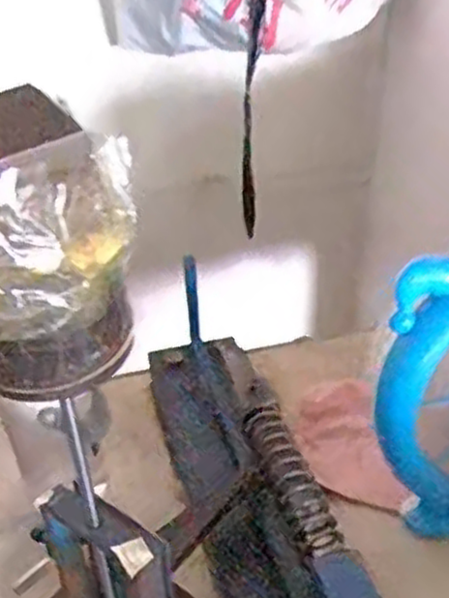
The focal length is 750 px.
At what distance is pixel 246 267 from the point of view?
1316 millimetres

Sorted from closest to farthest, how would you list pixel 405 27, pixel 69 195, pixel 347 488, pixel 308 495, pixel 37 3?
pixel 69 195 < pixel 308 495 < pixel 347 488 < pixel 37 3 < pixel 405 27

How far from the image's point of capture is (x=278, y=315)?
4.242ft

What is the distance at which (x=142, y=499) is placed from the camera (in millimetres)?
737

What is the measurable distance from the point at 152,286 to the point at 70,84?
0.40 m

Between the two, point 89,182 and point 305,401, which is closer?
point 89,182

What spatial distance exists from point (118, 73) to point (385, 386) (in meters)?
0.70

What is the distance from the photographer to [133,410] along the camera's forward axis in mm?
852

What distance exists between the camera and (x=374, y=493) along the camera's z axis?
2.365 ft

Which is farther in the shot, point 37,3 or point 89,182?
point 37,3

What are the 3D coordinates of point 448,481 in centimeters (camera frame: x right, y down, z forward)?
(18.7, 15.4, 63.4)

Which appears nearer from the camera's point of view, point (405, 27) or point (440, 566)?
point (440, 566)

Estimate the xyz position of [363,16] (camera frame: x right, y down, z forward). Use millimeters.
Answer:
(157, -320, 932)

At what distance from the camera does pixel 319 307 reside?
1.31m

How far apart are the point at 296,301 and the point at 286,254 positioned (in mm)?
83

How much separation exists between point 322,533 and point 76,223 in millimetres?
309

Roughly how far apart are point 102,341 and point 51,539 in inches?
6.23

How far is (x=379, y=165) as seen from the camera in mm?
1228

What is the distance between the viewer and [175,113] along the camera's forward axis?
1121 millimetres

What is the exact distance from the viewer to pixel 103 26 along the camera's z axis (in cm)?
104.6

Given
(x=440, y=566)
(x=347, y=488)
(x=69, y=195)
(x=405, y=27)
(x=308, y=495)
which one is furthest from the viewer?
(x=405, y=27)

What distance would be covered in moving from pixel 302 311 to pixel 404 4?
475 millimetres

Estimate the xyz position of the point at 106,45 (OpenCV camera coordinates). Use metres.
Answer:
(-0.162, -0.340, 1.057)
